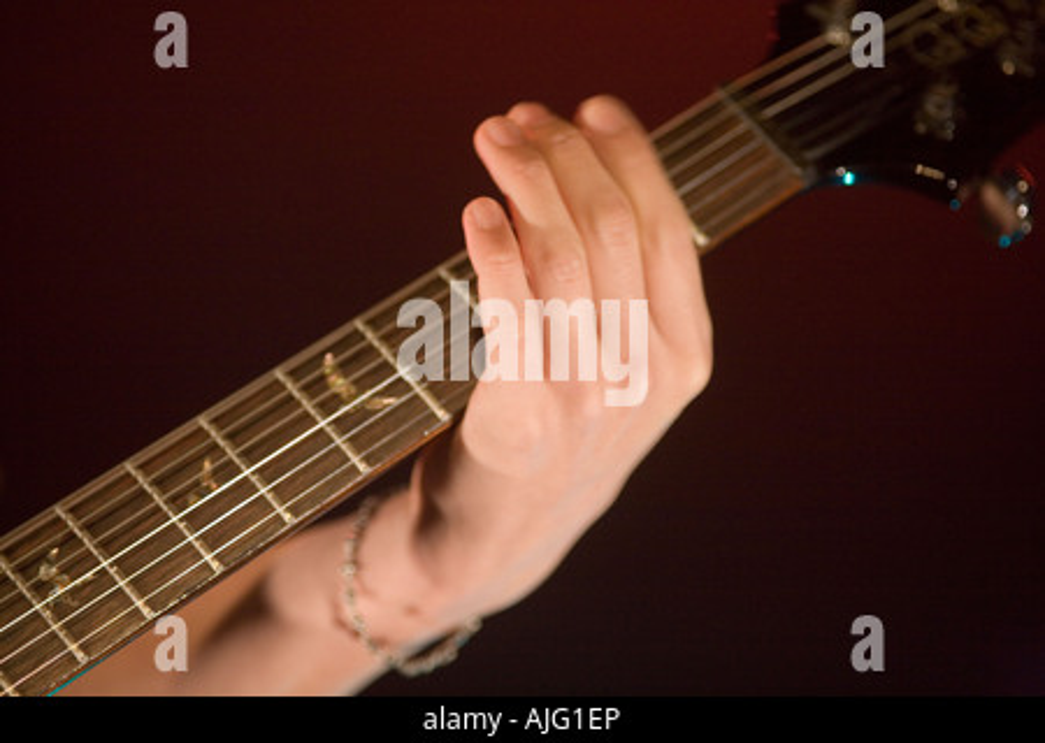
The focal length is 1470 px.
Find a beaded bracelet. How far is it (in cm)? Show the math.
Location: (361, 625)
Opposite edges: (347, 539), (433, 669)
Span in pixels = √((433 − 347)² + (669 − 539)²) = 156 px
Actual span ≈ 5.9 cm
Distance = focal length × actual span ÷ span in pixels = 1470 × 5.9 ÷ 156 = 55.6 cm
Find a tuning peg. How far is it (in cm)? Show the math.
Location: (1006, 205)
Opposite edges: (1004, 247), (1011, 168)
Span in pixels = √((1011 − 1004)² + (247 − 168)²) = 79 px
Actual span ≈ 2.4 cm
Distance = focal length × actual span ÷ span in pixels = 1470 × 2.4 ÷ 79 = 44.7 cm
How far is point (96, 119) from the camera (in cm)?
70.7
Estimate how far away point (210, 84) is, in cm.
71.0
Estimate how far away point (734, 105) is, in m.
0.48
